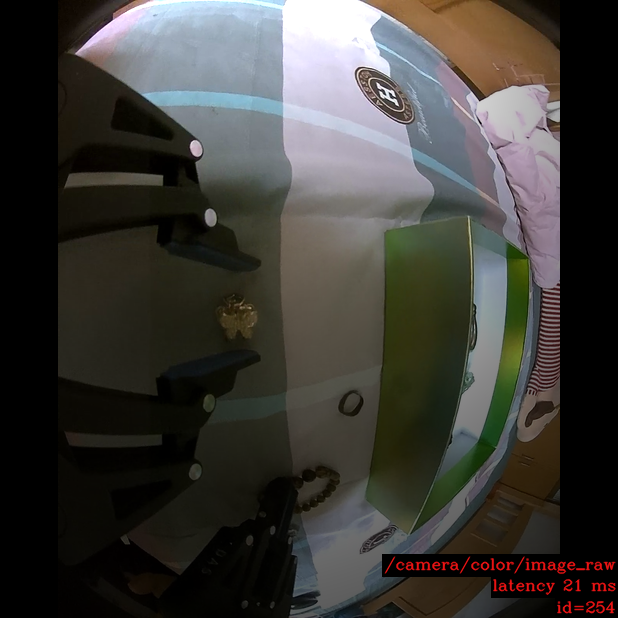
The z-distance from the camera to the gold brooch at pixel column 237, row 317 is 4.5 in.
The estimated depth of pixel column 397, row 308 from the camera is 6.4 in.
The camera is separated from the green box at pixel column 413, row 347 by 5.9 in.
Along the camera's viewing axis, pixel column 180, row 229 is 2.6 in out.
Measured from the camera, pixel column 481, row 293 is 10.3 in away.
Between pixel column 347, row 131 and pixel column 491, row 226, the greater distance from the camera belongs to pixel column 491, row 226.
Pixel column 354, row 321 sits 6.4 in from the camera.
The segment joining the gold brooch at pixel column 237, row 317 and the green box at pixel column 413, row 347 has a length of 4.5 in.
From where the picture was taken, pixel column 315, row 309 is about 5.8 in away.
